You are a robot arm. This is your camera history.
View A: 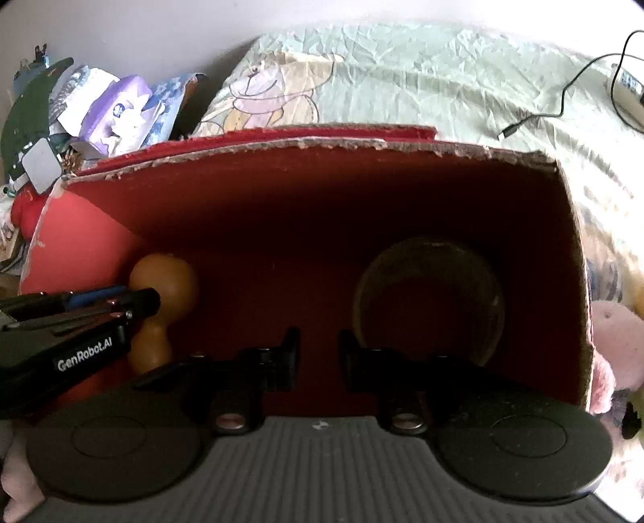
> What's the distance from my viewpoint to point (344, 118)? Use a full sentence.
In camera coordinates, point (344, 118) has a depth of 0.270 metres.
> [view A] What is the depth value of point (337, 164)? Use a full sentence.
The image puts point (337, 164) at a depth of 0.107 metres.
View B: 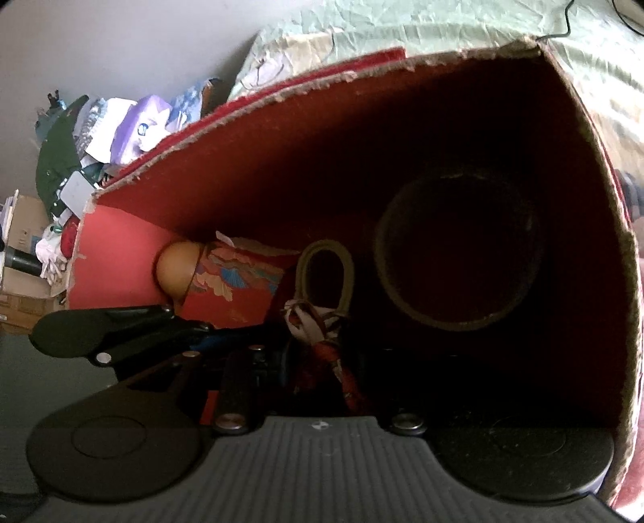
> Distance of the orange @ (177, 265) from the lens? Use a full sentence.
Seen from the camera, the orange @ (177, 265) lies at a depth of 0.212 metres.
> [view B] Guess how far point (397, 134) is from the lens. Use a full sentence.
From where the picture was taken, point (397, 134) is about 0.113 metres away.
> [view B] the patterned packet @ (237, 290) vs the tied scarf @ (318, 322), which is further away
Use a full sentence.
For the patterned packet @ (237, 290) versus the tied scarf @ (318, 322), the deeper object is the patterned packet.
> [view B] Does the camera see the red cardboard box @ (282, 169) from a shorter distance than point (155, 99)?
Yes.
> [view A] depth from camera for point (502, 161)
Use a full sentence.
The range from the camera to point (502, 161) is 0.086 metres.
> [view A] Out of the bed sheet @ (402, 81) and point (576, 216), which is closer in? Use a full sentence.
Of the bed sheet @ (402, 81) and point (576, 216), the camera is closer to point (576, 216).
